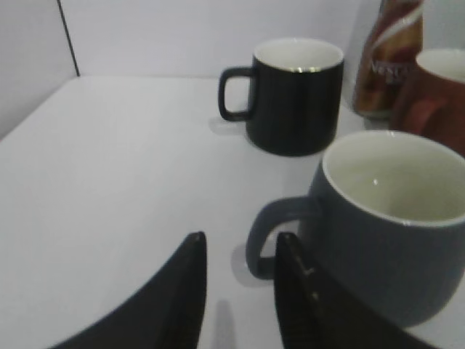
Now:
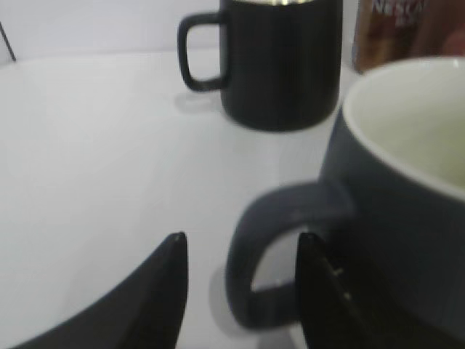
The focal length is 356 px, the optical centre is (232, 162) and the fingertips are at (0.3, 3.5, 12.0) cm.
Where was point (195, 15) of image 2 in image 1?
[233, 68]
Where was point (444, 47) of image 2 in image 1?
[411, 110]
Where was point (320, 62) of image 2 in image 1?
[322, 110]
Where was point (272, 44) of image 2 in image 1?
[288, 96]
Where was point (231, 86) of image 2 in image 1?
[254, 119]
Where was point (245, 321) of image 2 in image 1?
[257, 275]
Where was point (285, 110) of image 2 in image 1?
[294, 141]
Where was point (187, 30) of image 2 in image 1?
[226, 79]
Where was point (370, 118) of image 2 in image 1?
[341, 164]
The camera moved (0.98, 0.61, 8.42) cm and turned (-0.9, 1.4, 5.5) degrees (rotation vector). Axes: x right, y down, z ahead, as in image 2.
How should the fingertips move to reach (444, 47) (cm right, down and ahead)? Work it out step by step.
Same point in image 1: (411, 110)
Lens distortion: small
Corrected for the turn = (411, 110) rotated by (0.9, -1.4, -5.5) degrees = (395, 89)
Shift in x = 395 - 444 = -49 px
Pixels from centre = 395 - 232 = 163 px
Depth = (focal length * move right - pixels from centre * move ahead) / shift = (356 * 0.98 - 163 * 8.42) / (-49) = (348.88 - 1372.46) / (-49) = -1023.58 / (-49) = 20.9 cm
Right of the camera ~ 12.3 cm
Down from the camera ~ -6.6 cm
Offset = (right, down, depth) - fingertips = (12.3, -6.6, 20.9) - (0.3, 3.5, 12.0) = (12.0, -10.1, 8.9) cm
Would closing now pinch that exact spot? no
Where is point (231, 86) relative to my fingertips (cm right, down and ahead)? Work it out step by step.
Same point in image 1: (254, 119)
Lens distortion: small
Corrected for the turn = (254, 119) rotated by (0.9, -1.4, -5.5) degrees = (241, 112)
Shift in y = 112 - 86 = 26 px
Pixels from centre = 112 - 162 = -50 px
Depth = (focal length * move down - pixels from centre * move ahead) / shift = (356 * 0.61 - (-50) * 8.42) / 26 = (217.16 - (-421)) / 26 = 638.16 / 26 = 24.5 cm
Right of the camera = (x - centre x) * depth / focal length = (231 - 232) * 24.5 / 356 = -0.1 cm
Down from the camera = (y - centre y) * depth / focal length = (86 - 162) * 24.5 / 356 = -5.2 cm
Offset = (right, down, depth) - fingertips = (-0.1, -5.2, 24.5) - (0.3, 3.5, 12.0) = (-0.4, -8.7, 12.5) cm
Would closing now pinch that exact spot? no
